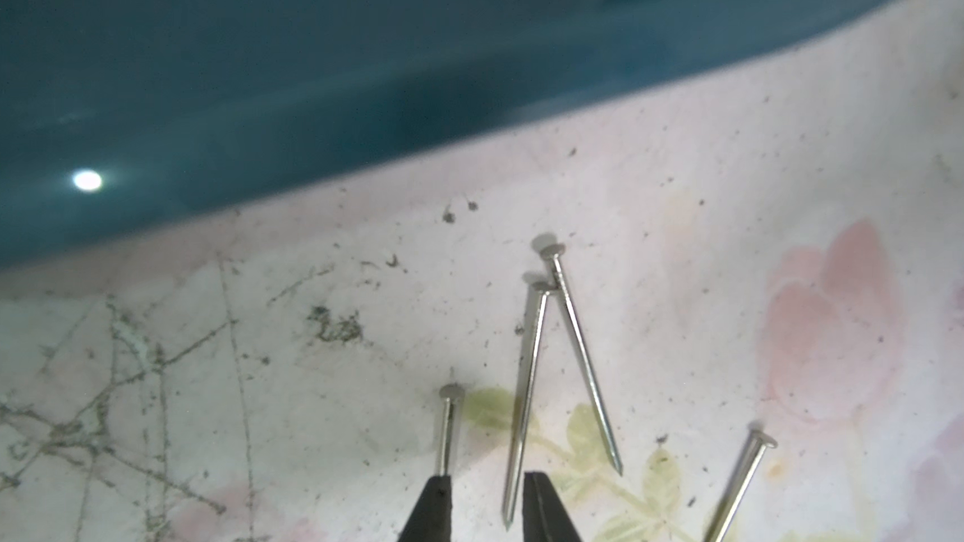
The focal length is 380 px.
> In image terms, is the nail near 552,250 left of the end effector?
No.
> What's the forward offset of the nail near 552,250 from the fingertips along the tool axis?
29mm forward.
